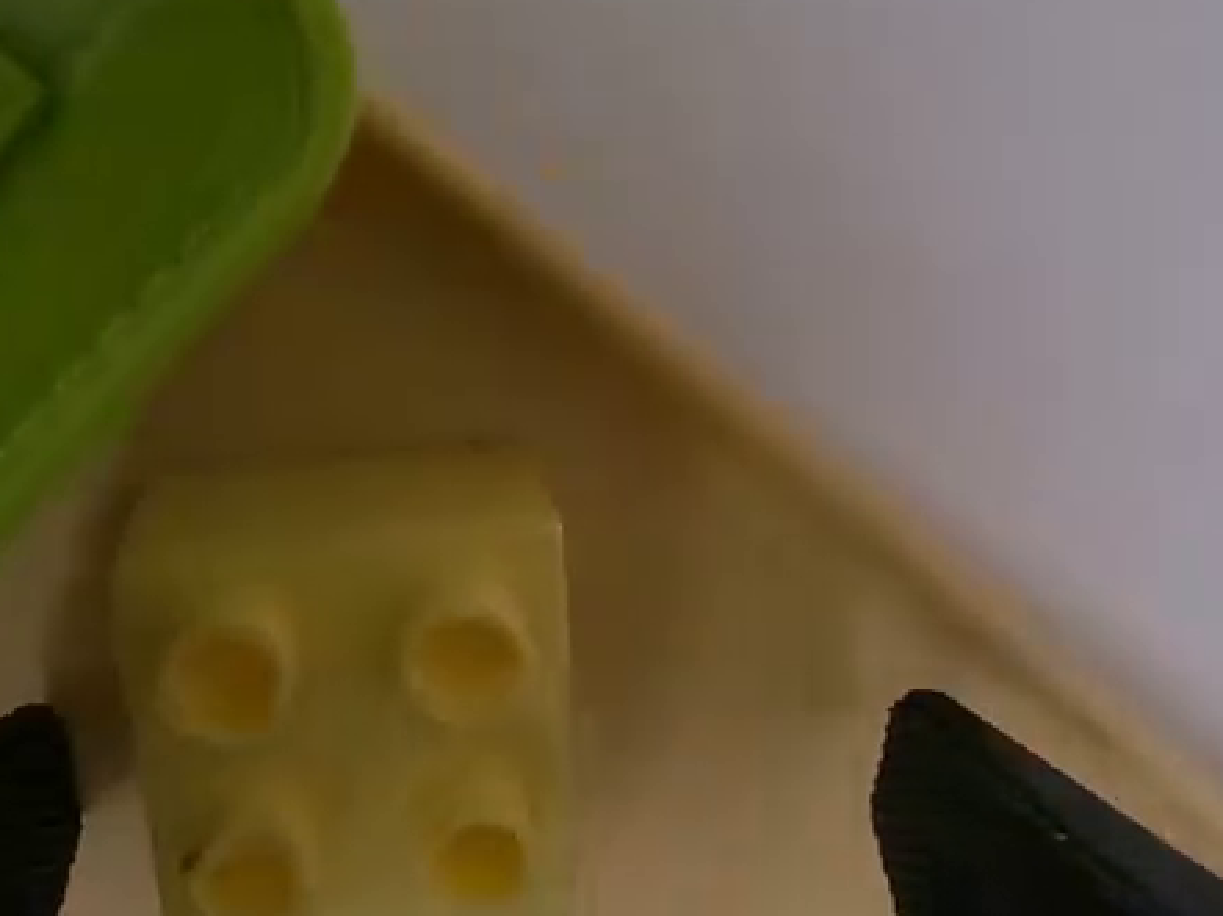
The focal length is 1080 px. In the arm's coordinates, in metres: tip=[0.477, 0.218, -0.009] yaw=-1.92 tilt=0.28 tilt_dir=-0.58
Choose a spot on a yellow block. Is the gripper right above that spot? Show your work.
Yellow block: pixel (355, 720)
Spot straight below the gripper: (480, 759)
Gap right in the picture ≈ -0.009 m
Gap up in the picture ≈ 0.011 m
Picture right, in the arm's axes = (cos(yaw), sin(yaw)) = (cos(-1.92), sin(-1.92)) = (-0.342, -0.940)
Picture up, in the arm's axes = (-sin(yaw), cos(yaw)) = (0.940, -0.342)
Move = gap right · picture right + gap up · picture up = -0.009 · (-0.342, -0.940) + 0.011 · (0.940, -0.342) = (0.013, 0.005) m
New position = tip + move = (0.477, 0.218) + (0.013, 0.005) = (0.490, 0.223) m
Distance to move = √(0.013² + 0.005²) = 0.014 m
Lined up (within 0.02 m)? 0.014 < 0.02, so yes
